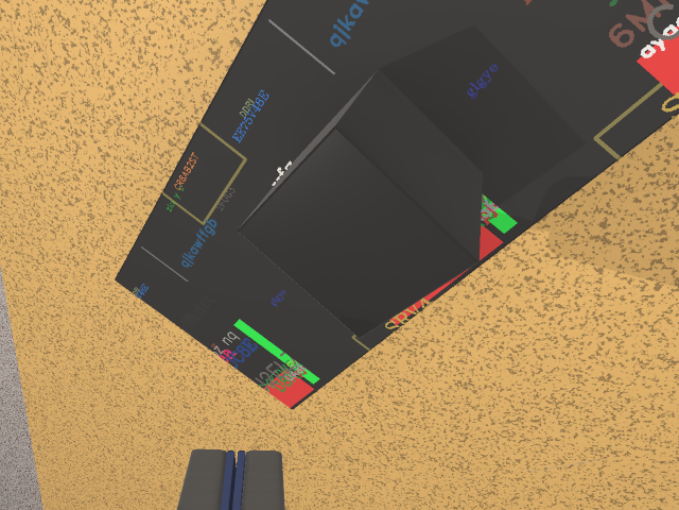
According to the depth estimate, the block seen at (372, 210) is 4 inches from the camera.
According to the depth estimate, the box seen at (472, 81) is 5 inches from the camera.
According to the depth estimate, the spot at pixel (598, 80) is 5 inches from the camera.
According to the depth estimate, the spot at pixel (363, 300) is 4 inches from the camera.
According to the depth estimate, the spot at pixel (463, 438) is 9 inches from the camera.
